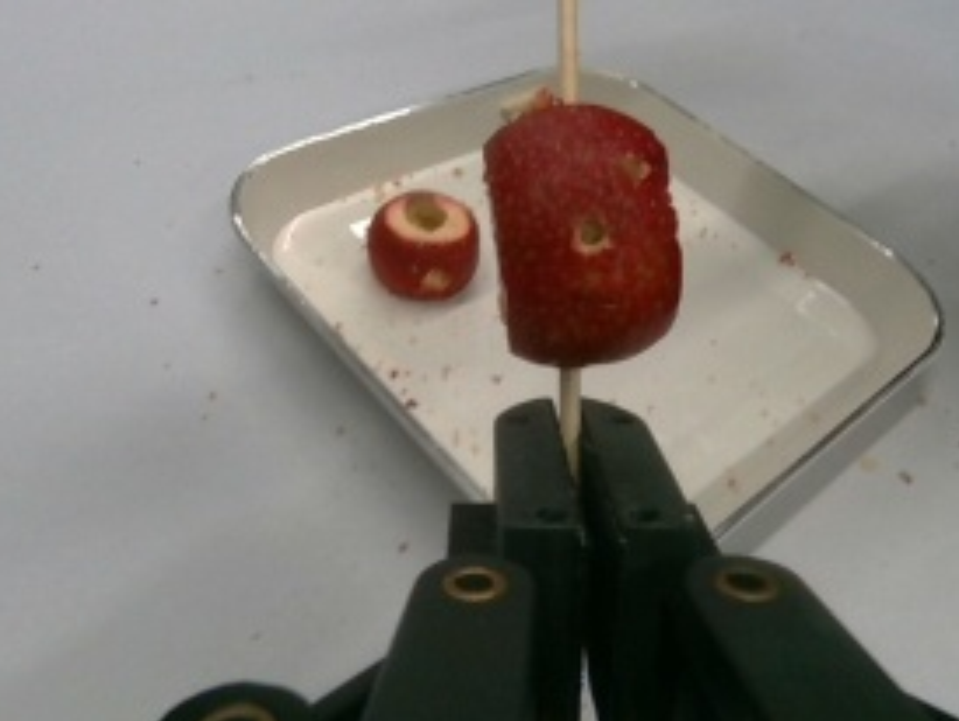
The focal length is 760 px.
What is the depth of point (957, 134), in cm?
30.8
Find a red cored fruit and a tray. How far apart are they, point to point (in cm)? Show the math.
Red cored fruit: at (425, 225), depth ≈ 19.8 cm
Tray: at (806, 334), depth ≈ 21.3 cm
Difference across the image ≈ 10.9 cm
Depth difference = 21.3 - 19.8 = 1.5 cm
Straight-line distance = √(difference across the image² + depth difference²) = √(10.9² + 1.5²) = 11.0 cm
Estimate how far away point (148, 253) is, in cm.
20.0
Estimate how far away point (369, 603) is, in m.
0.15
